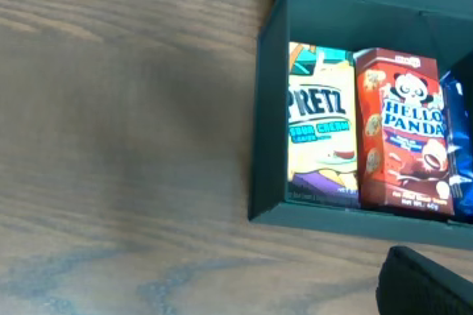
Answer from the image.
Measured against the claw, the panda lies right.
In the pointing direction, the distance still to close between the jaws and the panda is 264 mm.
